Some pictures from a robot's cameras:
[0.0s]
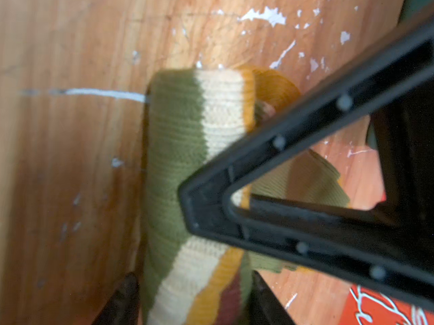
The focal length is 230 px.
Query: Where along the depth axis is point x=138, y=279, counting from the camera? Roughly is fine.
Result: 4 in
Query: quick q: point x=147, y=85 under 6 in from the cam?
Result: Yes
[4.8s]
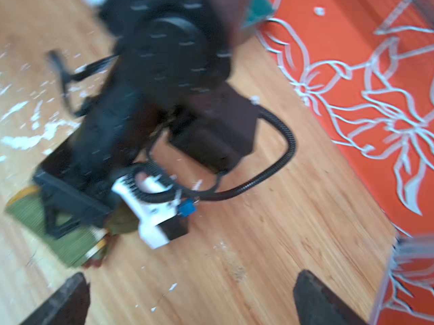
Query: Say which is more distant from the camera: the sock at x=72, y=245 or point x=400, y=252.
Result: Point x=400, y=252
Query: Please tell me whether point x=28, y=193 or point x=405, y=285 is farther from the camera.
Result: Point x=405, y=285
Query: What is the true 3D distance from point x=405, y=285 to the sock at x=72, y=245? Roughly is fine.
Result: 28 in
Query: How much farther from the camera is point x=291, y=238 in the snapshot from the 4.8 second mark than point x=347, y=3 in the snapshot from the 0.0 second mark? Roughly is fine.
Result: 10 in
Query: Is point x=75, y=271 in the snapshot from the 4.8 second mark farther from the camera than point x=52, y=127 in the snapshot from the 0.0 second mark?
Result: Yes
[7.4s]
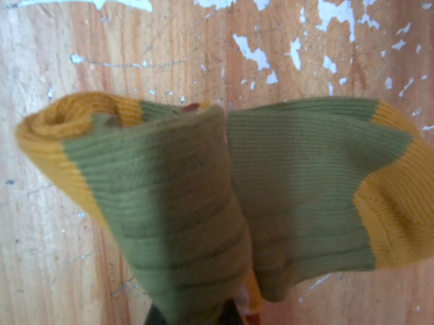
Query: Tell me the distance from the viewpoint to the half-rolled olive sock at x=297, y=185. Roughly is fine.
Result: 5 in
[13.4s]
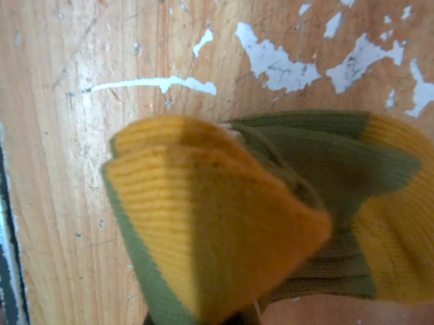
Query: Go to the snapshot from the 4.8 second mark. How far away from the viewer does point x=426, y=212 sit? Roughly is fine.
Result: 24 in
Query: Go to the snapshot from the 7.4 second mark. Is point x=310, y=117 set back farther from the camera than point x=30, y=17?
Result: Yes
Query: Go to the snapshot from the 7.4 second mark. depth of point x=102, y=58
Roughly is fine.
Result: 3 in
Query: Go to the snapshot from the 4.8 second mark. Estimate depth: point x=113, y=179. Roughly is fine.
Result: 8 in
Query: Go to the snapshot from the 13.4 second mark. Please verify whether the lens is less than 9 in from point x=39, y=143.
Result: Yes
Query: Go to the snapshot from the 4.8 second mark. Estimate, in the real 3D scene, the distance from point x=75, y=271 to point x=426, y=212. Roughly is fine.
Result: 29 in
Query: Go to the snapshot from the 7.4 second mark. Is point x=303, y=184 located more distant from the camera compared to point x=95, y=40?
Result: Yes
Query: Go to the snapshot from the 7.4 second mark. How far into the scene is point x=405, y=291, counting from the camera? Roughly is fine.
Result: 7 in
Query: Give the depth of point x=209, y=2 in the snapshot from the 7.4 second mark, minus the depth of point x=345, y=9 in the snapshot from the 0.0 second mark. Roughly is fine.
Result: -3 in
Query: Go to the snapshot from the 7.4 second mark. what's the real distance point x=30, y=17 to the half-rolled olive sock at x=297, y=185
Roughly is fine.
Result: 5 in
